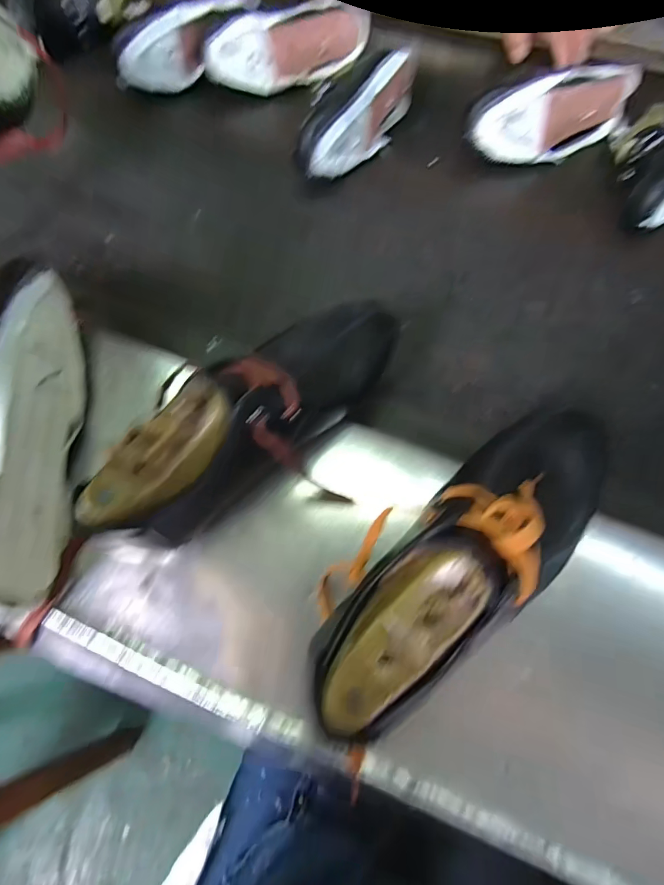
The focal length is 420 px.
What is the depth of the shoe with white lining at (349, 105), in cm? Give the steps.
Edge pixels: (296, 155), (416, 70)
Actual size ≈ 17.6 cm
Size in the image = √((416 − 296)² + (155 − 70)²) = 147 px
Depth = focal length × actual size ÷ size in the image = 420 × 17.6 ÷ 147 = 50.3 cm
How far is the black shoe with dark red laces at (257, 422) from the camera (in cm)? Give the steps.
Edge pixels: (74, 524), (399, 323)
Actual size ≈ 26.9 cm
Size in the image = √((399 − 74)² + (524 − 323)²) = 382 px
Depth = focal length × actual size ÷ size in the image = 420 × 26.9 ÷ 382 = 29.6 cm
